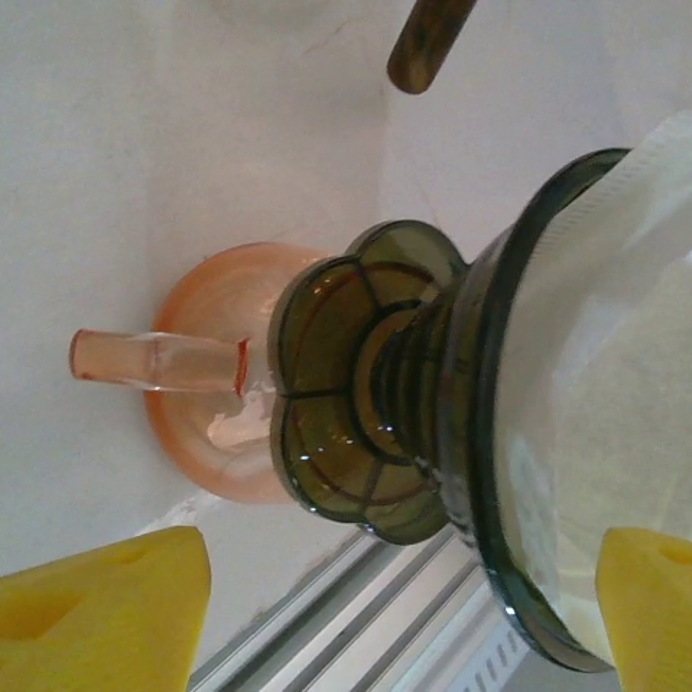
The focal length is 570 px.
Say someone nudges the orange cup seen at (x=208, y=434) straight away from the middle of the picture. Would it slide left or right? -> left
If I tell a helper to swap the orange cup seen at (x=208, y=434) with the metal rail seen at (x=367, y=621), in which direction would they carry the orange cup seen at (x=208, y=434) across the image, left or right? -> right
